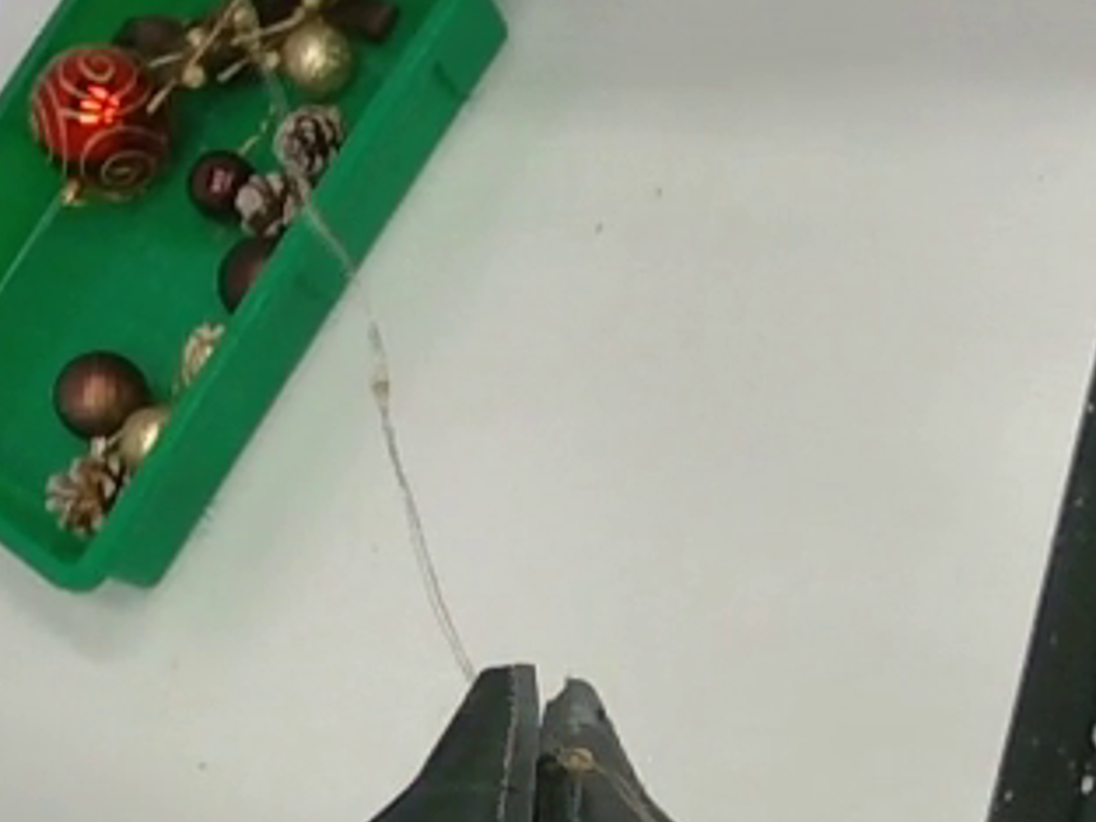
**Question:** Pushing it away from the image centre, which direction does the red ornament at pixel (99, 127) go: right or left?
**Answer:** left

**Question:** Starting a slow upward pan at the bottom of the picture, which would a viewer see before the other: the red ornament or the brown ball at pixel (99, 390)?
**Answer:** the brown ball

